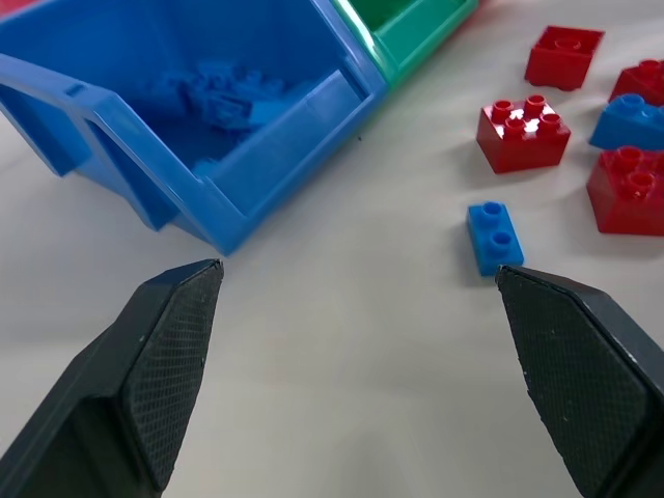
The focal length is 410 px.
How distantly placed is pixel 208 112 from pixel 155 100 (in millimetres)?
38

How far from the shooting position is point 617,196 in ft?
0.522

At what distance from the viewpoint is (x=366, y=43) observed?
0.666ft

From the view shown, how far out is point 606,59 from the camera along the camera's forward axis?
9.65 inches

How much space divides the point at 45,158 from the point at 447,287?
234 millimetres

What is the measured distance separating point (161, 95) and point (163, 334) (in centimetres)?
23.6

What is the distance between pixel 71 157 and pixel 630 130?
0.295 meters

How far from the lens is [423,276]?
16.3cm

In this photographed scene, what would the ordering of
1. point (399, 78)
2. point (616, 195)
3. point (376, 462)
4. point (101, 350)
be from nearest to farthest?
point (101, 350), point (376, 462), point (616, 195), point (399, 78)

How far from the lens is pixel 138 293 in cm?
7.5

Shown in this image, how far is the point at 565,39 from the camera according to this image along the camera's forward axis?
23.5 cm

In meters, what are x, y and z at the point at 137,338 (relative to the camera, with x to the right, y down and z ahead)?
(-0.030, 0.014, 0.064)

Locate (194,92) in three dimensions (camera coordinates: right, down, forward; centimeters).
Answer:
(-8.6, -9.9, 25.5)

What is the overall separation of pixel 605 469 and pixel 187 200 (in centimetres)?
14.4

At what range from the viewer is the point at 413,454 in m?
0.115

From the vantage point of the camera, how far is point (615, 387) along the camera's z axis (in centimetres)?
6.2

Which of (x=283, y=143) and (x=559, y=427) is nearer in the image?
(x=559, y=427)

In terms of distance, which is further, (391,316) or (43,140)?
(43,140)

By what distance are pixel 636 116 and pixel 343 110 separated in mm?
137

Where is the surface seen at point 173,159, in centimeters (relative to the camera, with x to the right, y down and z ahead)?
(-5.9, -3.4, 15.3)

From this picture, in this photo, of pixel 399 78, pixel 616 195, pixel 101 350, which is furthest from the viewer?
pixel 399 78

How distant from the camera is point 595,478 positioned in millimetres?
66

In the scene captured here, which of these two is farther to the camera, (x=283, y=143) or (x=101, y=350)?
(x=283, y=143)
